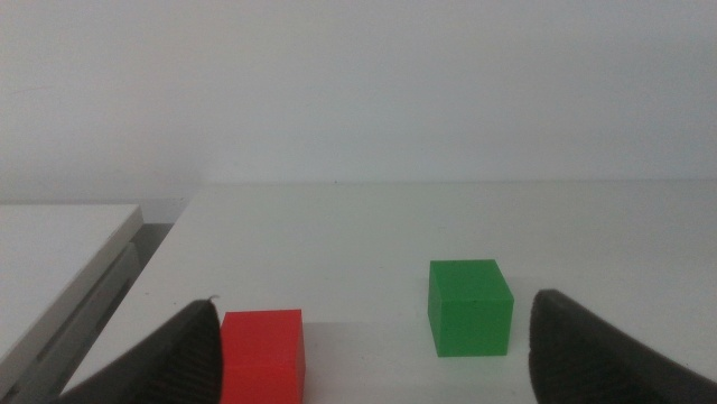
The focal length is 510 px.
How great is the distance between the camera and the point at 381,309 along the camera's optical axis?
1.404ft

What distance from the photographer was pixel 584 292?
1.465 feet

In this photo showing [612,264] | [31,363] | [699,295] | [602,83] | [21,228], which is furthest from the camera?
[602,83]

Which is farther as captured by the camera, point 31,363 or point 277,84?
point 277,84

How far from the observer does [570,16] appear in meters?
0.57

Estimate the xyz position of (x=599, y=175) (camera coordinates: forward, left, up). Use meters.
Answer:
(0.664, -0.315, 0.035)

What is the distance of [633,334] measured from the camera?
39.7 cm

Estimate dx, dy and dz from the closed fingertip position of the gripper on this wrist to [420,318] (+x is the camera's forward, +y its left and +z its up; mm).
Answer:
(298, -47, -64)

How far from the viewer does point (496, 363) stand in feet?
1.22

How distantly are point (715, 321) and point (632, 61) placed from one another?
1.061ft

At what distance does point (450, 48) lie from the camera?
1.921ft

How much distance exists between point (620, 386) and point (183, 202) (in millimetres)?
645

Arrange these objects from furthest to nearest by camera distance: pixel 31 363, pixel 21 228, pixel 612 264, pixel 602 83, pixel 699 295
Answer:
pixel 602 83 > pixel 21 228 > pixel 612 264 > pixel 699 295 > pixel 31 363

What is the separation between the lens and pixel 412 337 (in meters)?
0.40

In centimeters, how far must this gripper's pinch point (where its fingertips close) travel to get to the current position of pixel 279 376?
20.5

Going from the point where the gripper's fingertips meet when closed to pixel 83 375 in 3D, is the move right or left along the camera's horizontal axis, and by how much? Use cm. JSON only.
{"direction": "left", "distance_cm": 20.1}

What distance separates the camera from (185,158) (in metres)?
0.64

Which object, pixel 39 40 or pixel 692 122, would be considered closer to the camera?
pixel 39 40

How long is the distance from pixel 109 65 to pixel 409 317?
0.45m

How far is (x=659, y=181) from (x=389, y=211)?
362 mm

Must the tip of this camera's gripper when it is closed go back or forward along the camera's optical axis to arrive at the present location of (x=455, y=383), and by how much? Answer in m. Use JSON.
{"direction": "forward", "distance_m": 0.235}

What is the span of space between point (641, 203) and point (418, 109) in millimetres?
285

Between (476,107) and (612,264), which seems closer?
(612,264)

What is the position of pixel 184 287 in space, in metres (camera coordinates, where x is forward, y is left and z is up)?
(0.458, 0.156, -0.077)

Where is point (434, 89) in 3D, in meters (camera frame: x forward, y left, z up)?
(0.606, -0.091, 0.135)

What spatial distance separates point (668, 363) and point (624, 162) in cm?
64.5

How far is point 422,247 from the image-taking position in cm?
51.6
